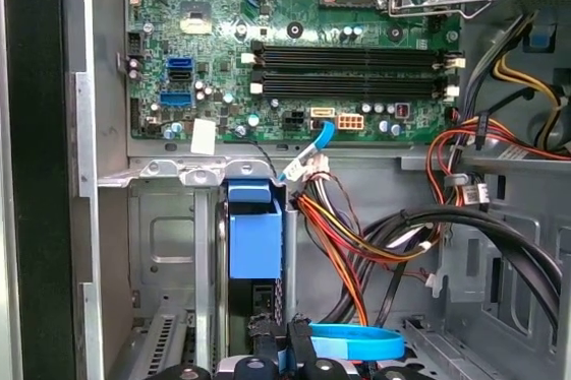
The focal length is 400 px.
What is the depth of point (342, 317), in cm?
26.3
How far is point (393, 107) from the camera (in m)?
0.297
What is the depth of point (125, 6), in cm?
28.9
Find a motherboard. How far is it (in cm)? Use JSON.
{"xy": [266, 38], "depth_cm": 29.7}
